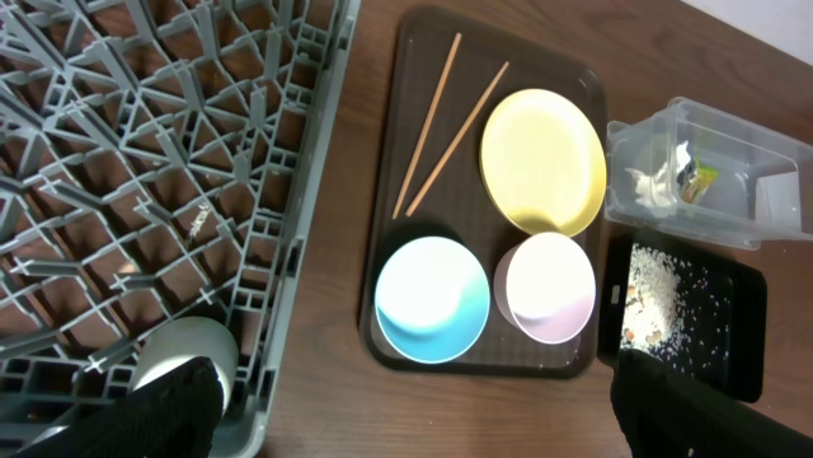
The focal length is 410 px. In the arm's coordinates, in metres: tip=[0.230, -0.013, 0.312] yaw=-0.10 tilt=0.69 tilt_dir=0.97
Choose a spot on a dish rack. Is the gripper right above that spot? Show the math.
Dish rack: at (170, 96)
Where the gripper would land: (293, 313)
Offset right in the image ≈ -0.106 m
Offset up in the image ≈ 0.187 m
Image right, in the arm's axes = (cos(yaw), sin(yaw)) = (cos(-0.10), sin(-0.10)) = (0.995, -0.100)
Image up, in the arm's axes = (-sin(yaw), cos(yaw)) = (0.100, 0.995)
Move = offset right × image right + offset up × image up = -0.106 × (0.995, -0.100) + 0.187 × (0.100, 0.995) = (-0.087, 0.197) m
Goal = tip + move = (0.230, -0.013) + (-0.087, 0.197) = (0.143, 0.184) m
Distance to move = √((-0.087)² + 0.197²) = 0.215 m
Lined up (within 0.02 m)? 0.215 ≥ 0.02, so no
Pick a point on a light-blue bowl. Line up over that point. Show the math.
Light-blue bowl: at (433, 293)
Where the gripper would land: (293, 313)
Offset right in the image ≈ 0.155 m
Offset up in the image ≈ 0.014 m
Image right, in the arm's axes = (cos(yaw), sin(yaw)) = (cos(-0.10), sin(-0.10)) = (0.995, -0.100)
Image up, in the arm's axes = (-sin(yaw), cos(yaw)) = (0.100, 0.995)
Move = offset right × image right + offset up × image up = 0.155 × (0.995, -0.100) + 0.014 × (0.100, 0.995) = (0.156, -0.002) m
Goal = tip + move = (0.230, -0.013) + (0.156, -0.002) = (0.386, -0.015) m
Distance to move = √(0.156² + (-0.002)²) = 0.156 m
Lined up before the move (within 0.02 m)? 0.156 ≥ 0.02, so no
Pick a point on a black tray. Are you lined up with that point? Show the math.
Black tray: at (459, 215)
Where the gripper would land: (293, 313)
Offset right in the image ≈ 0.190 m
Offset up in the image ≈ 0.101 m
Image right, in the arm's axes = (cos(yaw), sin(yaw)) = (cos(-0.10), sin(-0.10)) = (0.995, -0.100)
Image up, in the arm's axes = (-sin(yaw), cos(yaw)) = (0.100, 0.995)
Move = offset right × image right + offset up × image up = 0.190 × (0.995, -0.100) + 0.101 × (0.100, 0.995) = (0.199, 0.081) m
Goal = tip + move = (0.230, -0.013) + (0.199, 0.081) = (0.429, 0.068) m
Distance to move = √(0.199² + 0.081²) = 0.215 m
Lined up (within 0.02 m)? 0.215 ≥ 0.02, so no
